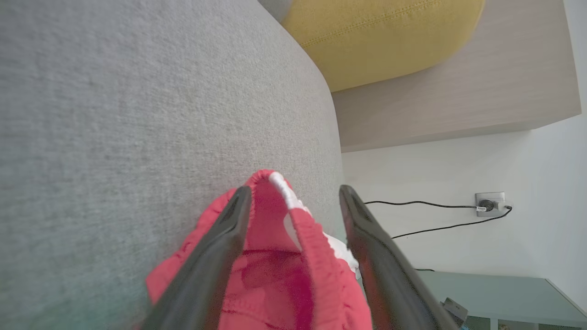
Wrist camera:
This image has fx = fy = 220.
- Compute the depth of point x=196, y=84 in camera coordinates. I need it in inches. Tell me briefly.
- I'd estimate 5.9 inches.
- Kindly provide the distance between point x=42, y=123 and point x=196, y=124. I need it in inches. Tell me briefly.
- Best guess: 3.0 inches.
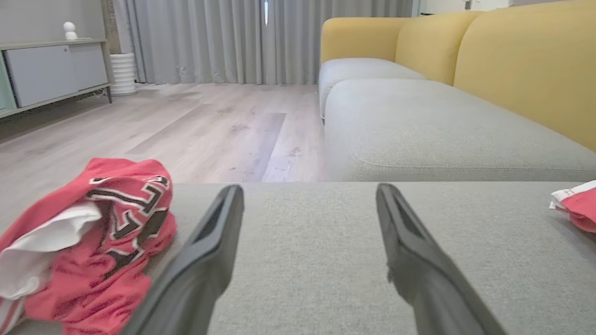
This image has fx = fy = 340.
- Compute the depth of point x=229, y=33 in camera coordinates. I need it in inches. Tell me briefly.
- I'd estimate 140.7 inches.
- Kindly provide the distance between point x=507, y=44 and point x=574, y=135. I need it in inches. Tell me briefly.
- Best guess: 19.6 inches.
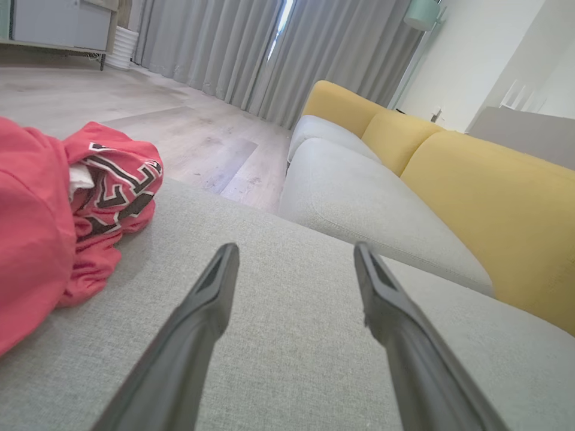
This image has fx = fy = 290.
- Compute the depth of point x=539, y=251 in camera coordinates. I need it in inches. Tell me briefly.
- I'd estimate 27.9 inches.
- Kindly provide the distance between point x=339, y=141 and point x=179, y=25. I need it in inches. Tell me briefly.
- Best guess: 106.4 inches.
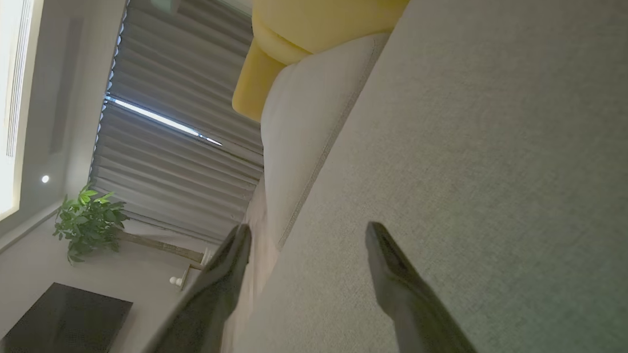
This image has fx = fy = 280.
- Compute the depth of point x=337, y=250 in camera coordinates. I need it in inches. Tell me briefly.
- I'd estimate 10.6 inches.
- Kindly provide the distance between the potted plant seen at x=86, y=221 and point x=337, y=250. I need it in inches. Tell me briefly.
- Best guess: 135.4 inches.
